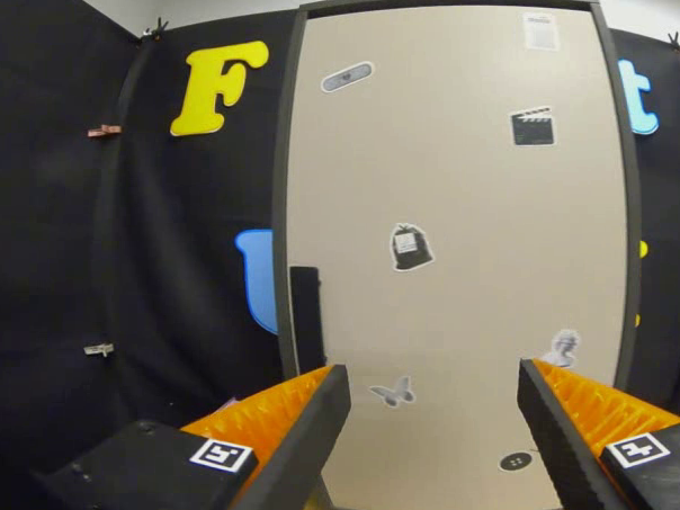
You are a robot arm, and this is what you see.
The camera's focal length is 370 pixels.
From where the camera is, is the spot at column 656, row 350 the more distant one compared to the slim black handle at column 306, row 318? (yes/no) Yes
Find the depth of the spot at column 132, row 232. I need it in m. That's 0.892 meters.
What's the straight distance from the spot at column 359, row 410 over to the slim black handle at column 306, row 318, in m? I get 0.136 meters.
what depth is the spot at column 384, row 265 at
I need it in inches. The camera is 14.3 inches from the spot at column 384, row 265.
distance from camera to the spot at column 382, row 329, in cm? Roughly 37.0 centimeters.
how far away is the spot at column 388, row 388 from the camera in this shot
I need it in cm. 37.6 centimeters from the camera.
